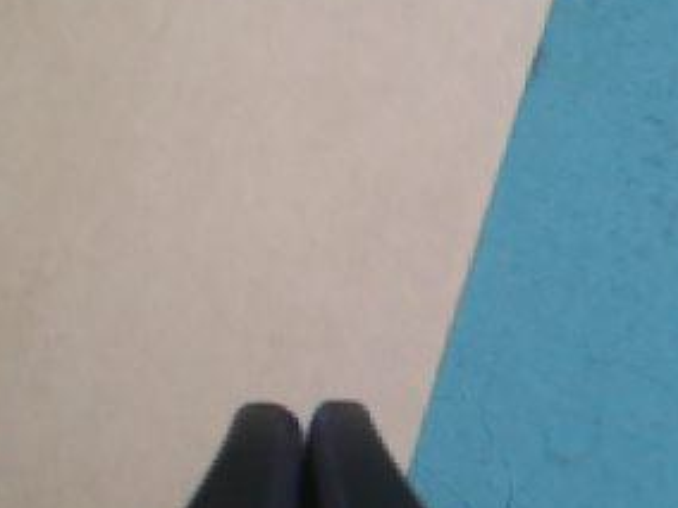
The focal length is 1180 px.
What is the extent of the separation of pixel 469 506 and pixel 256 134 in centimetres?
11.2

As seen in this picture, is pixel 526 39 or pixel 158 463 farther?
pixel 526 39

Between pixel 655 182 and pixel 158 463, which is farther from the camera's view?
pixel 655 182

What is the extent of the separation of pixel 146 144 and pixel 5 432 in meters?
0.082

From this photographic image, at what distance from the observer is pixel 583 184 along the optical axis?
1.095 ft

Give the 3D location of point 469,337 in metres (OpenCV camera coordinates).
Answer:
(0.035, 0.022, 0.319)

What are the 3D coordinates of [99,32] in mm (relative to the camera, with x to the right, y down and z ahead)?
(-66, -61, 317)

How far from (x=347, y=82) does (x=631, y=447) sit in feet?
0.405

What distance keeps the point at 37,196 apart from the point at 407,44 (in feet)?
0.367

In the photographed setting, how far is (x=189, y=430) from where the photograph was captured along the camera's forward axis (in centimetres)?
29.5

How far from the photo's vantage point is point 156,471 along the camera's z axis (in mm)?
291

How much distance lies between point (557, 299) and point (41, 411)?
0.457 feet

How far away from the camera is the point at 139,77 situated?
1.035 feet

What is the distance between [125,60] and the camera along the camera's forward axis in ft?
1.037

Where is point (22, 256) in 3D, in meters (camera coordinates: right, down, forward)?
(-0.081, 0.001, 0.298)

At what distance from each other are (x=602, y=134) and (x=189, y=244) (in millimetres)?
122

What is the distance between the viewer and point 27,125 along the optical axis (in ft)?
1.005

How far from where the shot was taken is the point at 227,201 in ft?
1.023

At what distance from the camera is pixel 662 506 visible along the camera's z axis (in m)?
0.317

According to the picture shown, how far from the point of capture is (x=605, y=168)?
336mm
